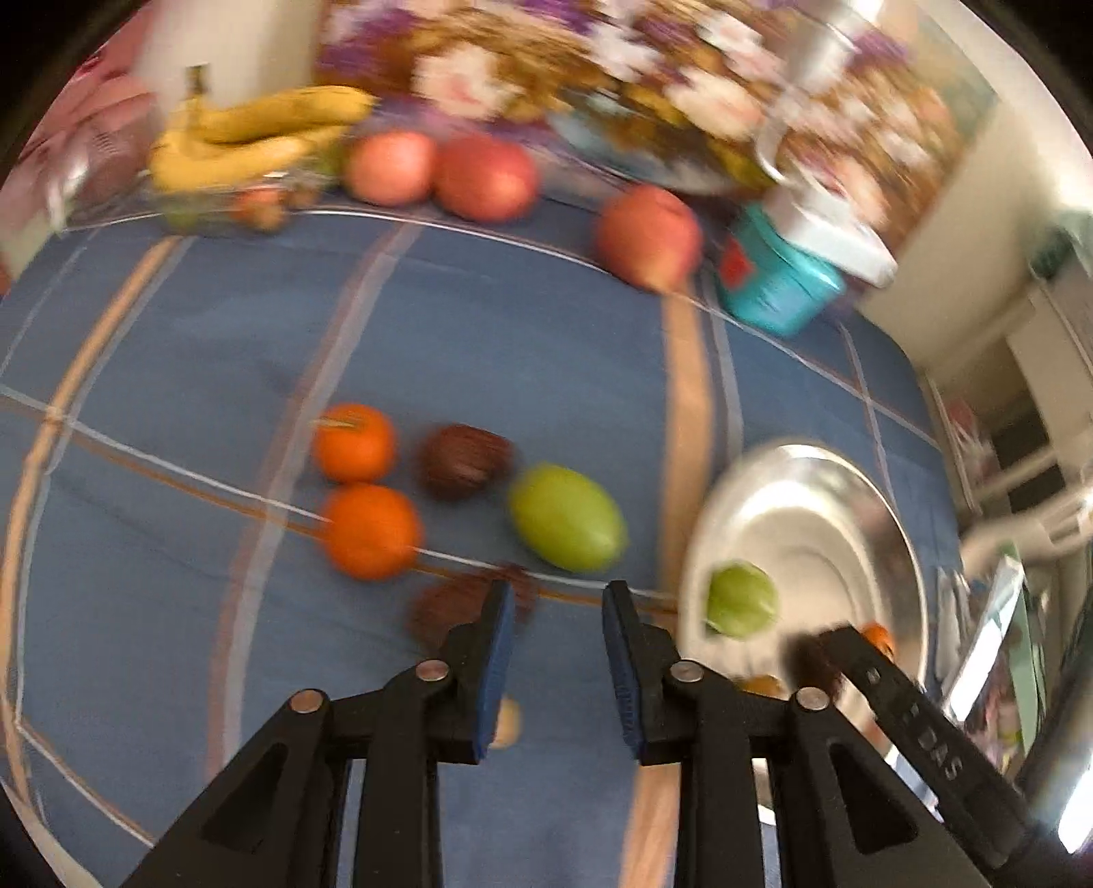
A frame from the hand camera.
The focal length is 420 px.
Any idea how wide the dark wrinkled fruit seen at (461, 460) is? Give it in cm. Answer in a sentence.

Width-wise, the dark wrinkled fruit seen at (461, 460) comes in at 4.1 centimeters.

What's the green fruit seen at (563, 513)'s width? Give it in cm. Answer in a sentence.

To grasp the green fruit seen at (563, 513), the gripper must open about 5.4 centimeters.

How far away does the dark wrinkled fruit seen at (461, 460) sit from the point where this was shot? Give it in cm. Answer in a sentence.

The dark wrinkled fruit seen at (461, 460) has a depth from the camera of 17.3 centimeters.

dist the dark wrinkled fruit seen at (461, 460) to the green fruit seen at (563, 513)? Give it in cm. Answer in a sentence.

The distance from the dark wrinkled fruit seen at (461, 460) to the green fruit seen at (563, 513) is 4.8 centimeters.

